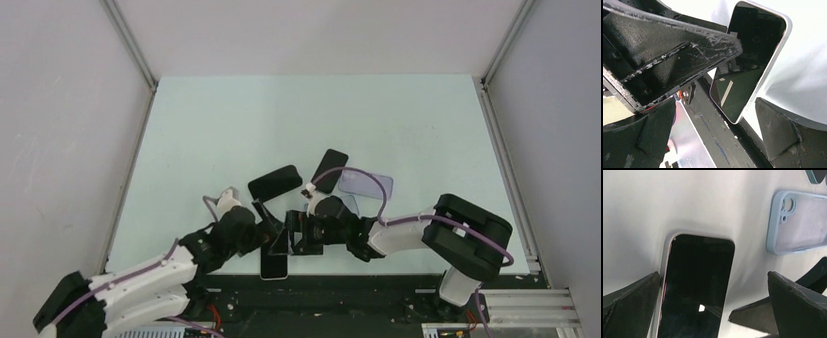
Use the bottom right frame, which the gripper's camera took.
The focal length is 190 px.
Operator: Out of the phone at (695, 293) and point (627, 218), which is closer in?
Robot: Point (627, 218)
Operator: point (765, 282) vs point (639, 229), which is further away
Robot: Point (765, 282)
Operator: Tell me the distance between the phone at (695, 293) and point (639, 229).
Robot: 72 mm
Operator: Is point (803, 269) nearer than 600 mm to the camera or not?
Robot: Yes
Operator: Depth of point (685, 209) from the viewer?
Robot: 151 mm
